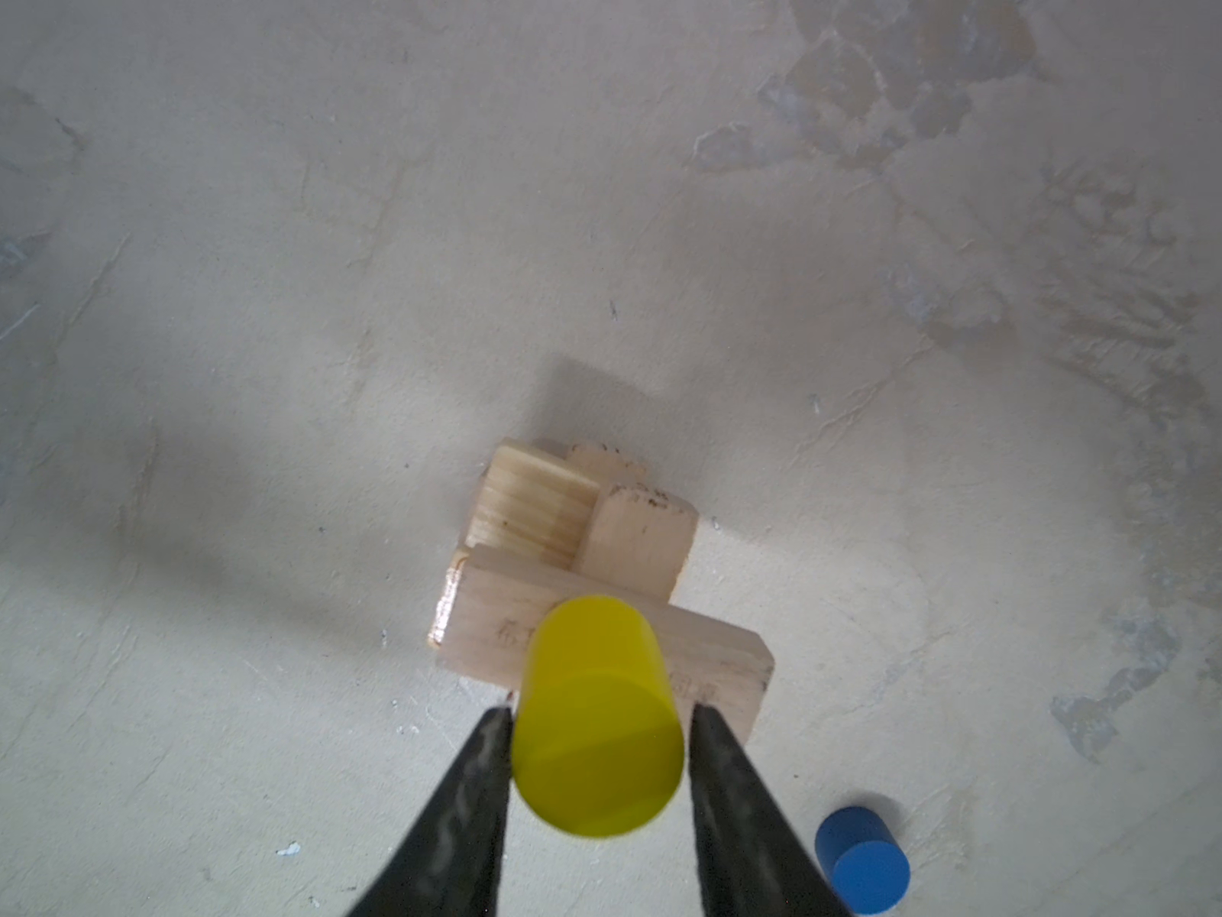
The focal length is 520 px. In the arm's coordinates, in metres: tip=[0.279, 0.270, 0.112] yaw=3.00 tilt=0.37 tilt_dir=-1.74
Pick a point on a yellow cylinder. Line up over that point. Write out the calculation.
Yellow cylinder: pixel (596, 715)
Where the gripper would land: (597, 746)
Gap right in the picture ≈ 0.000 m
Gap up in the picture ≈ 0.009 m
Picture right, in the arm's axes = (cos(yaw), sin(yaw)) = (cos(3.00), sin(3.00)) = (-0.990, 0.141)
Picture up, in the arm's axes = (-sin(yaw), cos(yaw)) = (-0.141, -0.990)
Move = gap right * picture right + gap up * picture up = 0.000 * (-0.990, 0.141) + 0.009 * (-0.141, -0.990) = (-0.001, -0.009) m
Goal = tip + move = (0.279, 0.270) + (-0.001, -0.009) = (0.278, 0.261) m
Distance to move = sqrt((-0.001)^2 + (-0.009)^2) = 0.009 m
Already lined up (within 0.02 m)? 0.009 < 0.02, so yes
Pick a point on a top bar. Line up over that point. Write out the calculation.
Top bar: pixel (727, 664)
Where the gripper would land: (597, 746)
Gap right in the picture ≈ 0.030 m
Gap up in the picture ≈ 0.002 m
Picture right, in the arm's axes = (cos(yaw), sin(yaw)) = (cos(3.00), sin(3.00)) = (-0.990, 0.141)
Picture up, in the arm's axes = (-sin(yaw), cos(yaw)) = (-0.141, -0.990)
Move = gap right * picture right + gap up * picture up = 0.030 * (-0.990, 0.141) + 0.002 * (-0.141, -0.990) = (-0.030, 0.002) m
Goal = tip + move = (0.279, 0.270) + (-0.030, 0.002) = (0.249, 0.272) m
Distance to move = sqrt((-0.030)^2 + 0.002^2) = 0.030 m
Already lined up (within 0.02 m)? 0.030 >= 0.02, so no
